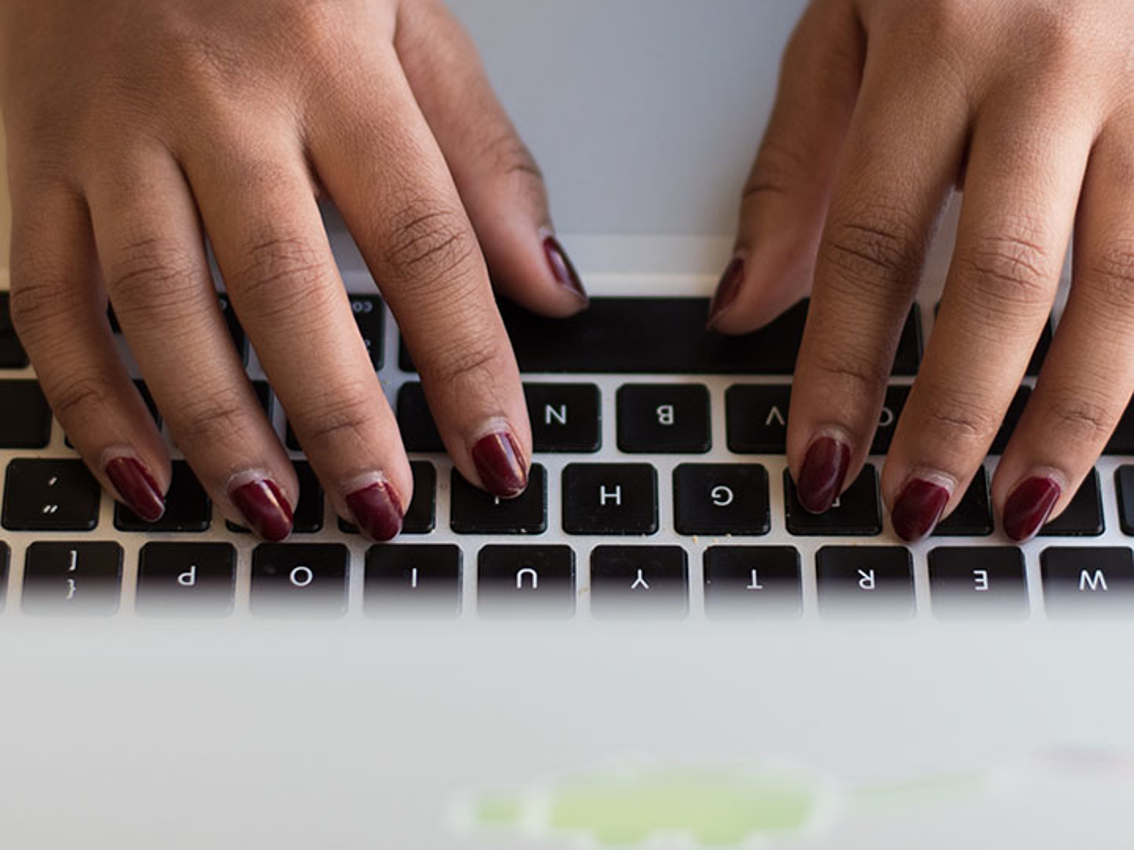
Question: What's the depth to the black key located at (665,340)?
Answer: 298 millimetres or so.

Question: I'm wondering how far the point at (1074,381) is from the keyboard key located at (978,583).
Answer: Estimated: 38 millimetres.

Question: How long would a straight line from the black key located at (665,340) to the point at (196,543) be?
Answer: 89 millimetres

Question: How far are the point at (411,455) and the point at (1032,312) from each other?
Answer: Estimated: 108 millimetres.

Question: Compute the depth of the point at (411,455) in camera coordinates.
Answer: That's 290 millimetres.

